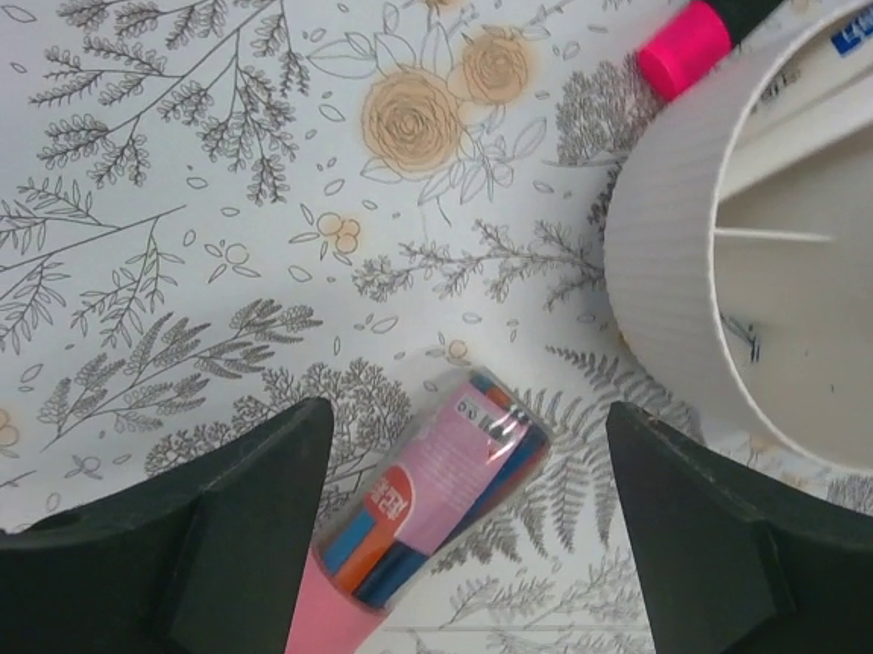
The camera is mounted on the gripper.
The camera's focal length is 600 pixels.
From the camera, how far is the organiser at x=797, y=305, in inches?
Approx. 7.9 inches
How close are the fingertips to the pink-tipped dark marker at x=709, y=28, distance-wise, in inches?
Approx. 7.7 inches
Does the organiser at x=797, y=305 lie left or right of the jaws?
Right
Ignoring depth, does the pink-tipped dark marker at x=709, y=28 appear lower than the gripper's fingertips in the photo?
No
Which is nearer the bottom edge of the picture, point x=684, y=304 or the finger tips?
The finger tips
